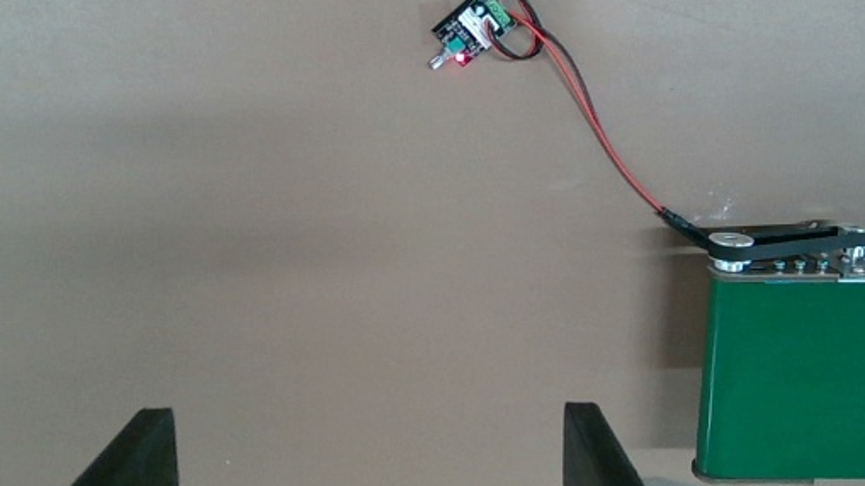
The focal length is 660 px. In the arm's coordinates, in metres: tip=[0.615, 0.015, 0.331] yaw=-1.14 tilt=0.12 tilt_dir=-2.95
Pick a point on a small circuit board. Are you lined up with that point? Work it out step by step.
Small circuit board: pixel (468, 29)
Where the gripper would land: (414, 161)
Offset right in the image ≈ 0.040 m
Offset up in the image ≈ 0.096 m
Image right, in the arm's axes = (cos(yaw), sin(yaw)) = (cos(-1.14), sin(-1.14)) = (0.418, -0.909)
Image up, in the arm's axes = (-sin(yaw), cos(yaw)) = (0.909, 0.418)
Move = offset right × image right + offset up × image up = 0.040 × (0.418, -0.909) + 0.096 × (0.909, 0.418) = (0.104, 0.004) m
Target = tip + move = (0.615, 0.015) + (0.104, 0.004) = (0.719, 0.019) m
Length of the move = √(0.104² + 0.004²) = 0.104 m
Lined up (within 0.02 m)? 0.104 ≥ 0.02, so no
